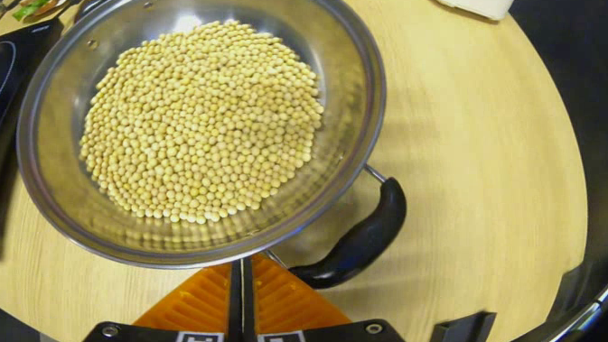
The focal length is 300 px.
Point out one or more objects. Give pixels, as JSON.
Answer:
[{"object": "pot", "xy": [201, 114]}]

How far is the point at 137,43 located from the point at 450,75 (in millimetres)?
300

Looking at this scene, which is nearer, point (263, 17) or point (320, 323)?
point (320, 323)

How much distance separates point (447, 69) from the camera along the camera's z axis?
0.273 meters

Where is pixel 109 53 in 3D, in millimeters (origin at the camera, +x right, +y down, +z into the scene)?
(-154, -111, 188)

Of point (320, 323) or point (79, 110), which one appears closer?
point (320, 323)

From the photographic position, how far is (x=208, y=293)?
0.326 feet

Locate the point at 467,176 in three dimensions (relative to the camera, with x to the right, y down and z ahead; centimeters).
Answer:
(14.4, 0.8, 23.2)

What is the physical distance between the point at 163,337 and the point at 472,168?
25.9cm

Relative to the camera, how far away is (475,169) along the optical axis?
235 mm

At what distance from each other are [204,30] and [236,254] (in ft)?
0.649

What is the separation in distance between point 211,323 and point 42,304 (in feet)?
0.724

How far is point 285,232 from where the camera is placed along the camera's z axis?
0.116 metres

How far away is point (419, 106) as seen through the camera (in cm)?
24.9

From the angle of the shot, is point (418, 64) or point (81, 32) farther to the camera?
point (418, 64)

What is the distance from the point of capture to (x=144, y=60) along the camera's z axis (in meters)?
0.195

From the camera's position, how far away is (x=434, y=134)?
24.2 cm

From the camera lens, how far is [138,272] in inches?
7.15
